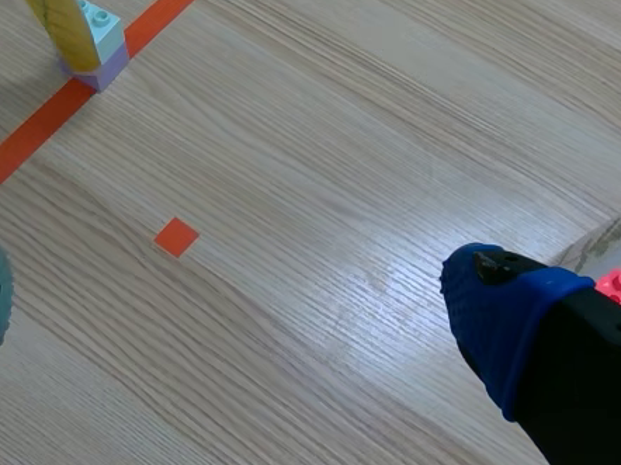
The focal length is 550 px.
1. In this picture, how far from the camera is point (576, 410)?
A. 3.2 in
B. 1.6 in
A. 3.2 in
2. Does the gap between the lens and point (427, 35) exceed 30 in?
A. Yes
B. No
B. No
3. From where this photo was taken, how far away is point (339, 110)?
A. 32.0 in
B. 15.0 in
B. 15.0 in
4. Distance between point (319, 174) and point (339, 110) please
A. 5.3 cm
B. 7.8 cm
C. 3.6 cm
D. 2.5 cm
A. 5.3 cm
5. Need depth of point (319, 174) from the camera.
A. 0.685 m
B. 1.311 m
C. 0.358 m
C. 0.358 m
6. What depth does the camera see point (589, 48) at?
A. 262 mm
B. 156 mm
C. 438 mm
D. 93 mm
C. 438 mm
